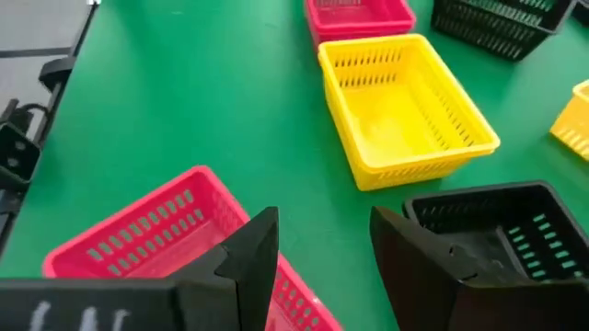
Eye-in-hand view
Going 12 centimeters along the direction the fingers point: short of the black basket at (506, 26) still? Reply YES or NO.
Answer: YES.
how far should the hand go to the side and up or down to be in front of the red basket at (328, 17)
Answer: Move the gripper 3.3 centimeters right and 10.7 centimeters up.
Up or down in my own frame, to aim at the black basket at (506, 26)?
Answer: Shift up, then it points at the black basket at (506, 26).
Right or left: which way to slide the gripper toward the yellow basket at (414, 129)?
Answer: Pretty sure it's right.
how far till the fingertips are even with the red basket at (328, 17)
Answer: Estimated 37.2 centimeters.
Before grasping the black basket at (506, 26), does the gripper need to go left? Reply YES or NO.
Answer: NO.
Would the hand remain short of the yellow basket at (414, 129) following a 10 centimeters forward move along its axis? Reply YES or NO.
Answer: YES.
